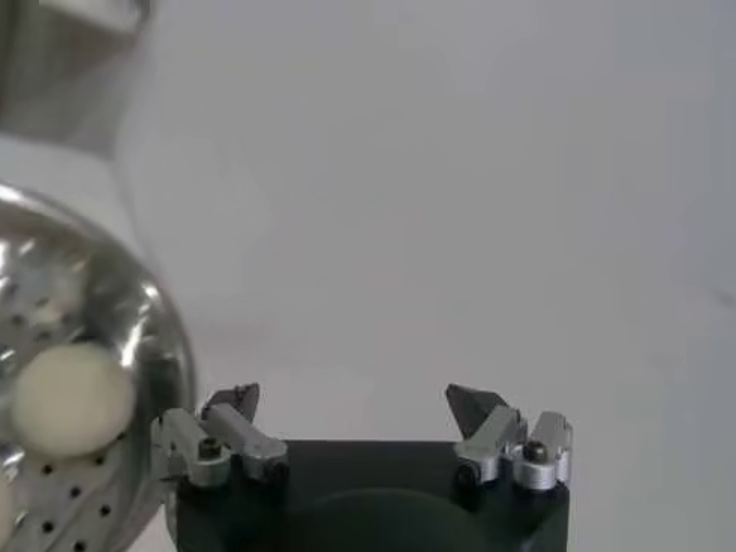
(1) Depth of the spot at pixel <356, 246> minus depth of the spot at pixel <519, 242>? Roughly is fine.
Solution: 0.10 metres
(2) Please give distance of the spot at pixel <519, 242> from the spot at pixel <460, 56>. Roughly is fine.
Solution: 0.16 metres
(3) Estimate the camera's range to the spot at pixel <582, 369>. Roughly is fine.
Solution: 0.32 metres
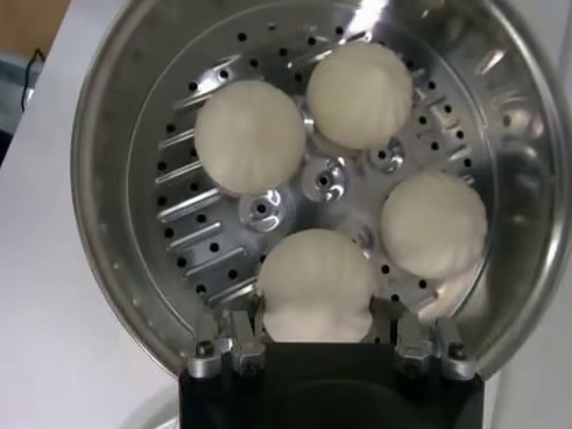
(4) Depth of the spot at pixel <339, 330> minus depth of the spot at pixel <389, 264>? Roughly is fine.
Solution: -0.06 metres
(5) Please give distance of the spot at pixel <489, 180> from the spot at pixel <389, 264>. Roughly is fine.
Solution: 0.10 metres
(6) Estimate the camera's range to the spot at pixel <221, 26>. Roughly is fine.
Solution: 0.28 metres
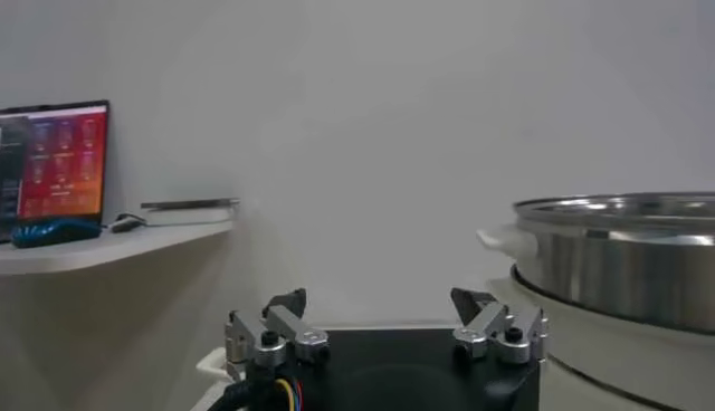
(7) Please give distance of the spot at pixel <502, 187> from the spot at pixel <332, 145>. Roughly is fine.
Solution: 0.31 metres
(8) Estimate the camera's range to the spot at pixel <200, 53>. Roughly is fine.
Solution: 0.71 metres
